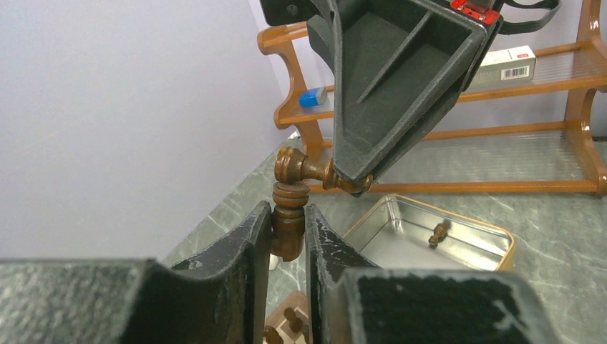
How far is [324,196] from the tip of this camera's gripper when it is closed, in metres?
0.48

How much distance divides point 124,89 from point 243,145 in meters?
0.30

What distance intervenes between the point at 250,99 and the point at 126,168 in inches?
13.56

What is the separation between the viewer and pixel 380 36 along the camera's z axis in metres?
0.15

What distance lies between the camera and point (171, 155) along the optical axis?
625 mm

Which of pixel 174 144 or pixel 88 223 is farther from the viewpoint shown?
pixel 174 144

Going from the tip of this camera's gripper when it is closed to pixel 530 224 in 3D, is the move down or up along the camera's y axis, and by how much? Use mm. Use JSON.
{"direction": "down", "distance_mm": 52}

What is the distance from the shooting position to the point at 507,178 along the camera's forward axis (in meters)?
0.50

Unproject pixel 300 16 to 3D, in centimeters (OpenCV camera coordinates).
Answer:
(-0.2, -11.3, 22.1)

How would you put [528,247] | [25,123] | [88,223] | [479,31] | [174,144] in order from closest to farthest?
[479,31], [528,247], [25,123], [88,223], [174,144]

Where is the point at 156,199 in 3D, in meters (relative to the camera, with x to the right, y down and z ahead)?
(-0.288, 0.050, 0.606)

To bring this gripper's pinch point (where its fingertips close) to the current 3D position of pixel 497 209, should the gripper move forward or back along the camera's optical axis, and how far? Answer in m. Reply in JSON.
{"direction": "forward", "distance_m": 0.310}

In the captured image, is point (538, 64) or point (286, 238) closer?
point (286, 238)

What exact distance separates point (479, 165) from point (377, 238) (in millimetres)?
236

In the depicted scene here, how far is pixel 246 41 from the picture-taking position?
75.8 cm

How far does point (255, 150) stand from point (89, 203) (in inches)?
15.62

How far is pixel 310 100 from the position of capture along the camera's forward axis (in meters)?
0.61

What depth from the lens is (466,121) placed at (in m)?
0.65

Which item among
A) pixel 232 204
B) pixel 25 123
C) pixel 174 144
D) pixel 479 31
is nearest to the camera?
pixel 479 31

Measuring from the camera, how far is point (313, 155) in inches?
28.38

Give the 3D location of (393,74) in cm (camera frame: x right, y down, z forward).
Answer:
(4.1, -4.4, 13.8)

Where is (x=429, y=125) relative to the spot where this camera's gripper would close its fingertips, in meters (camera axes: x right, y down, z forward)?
(0.071, -0.042, 0.007)

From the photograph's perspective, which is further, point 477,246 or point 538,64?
point 538,64

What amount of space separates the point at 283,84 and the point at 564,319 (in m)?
0.75

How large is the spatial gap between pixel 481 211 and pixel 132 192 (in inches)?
23.45

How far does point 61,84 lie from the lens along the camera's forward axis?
1.539 ft

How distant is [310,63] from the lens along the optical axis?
75.9 cm
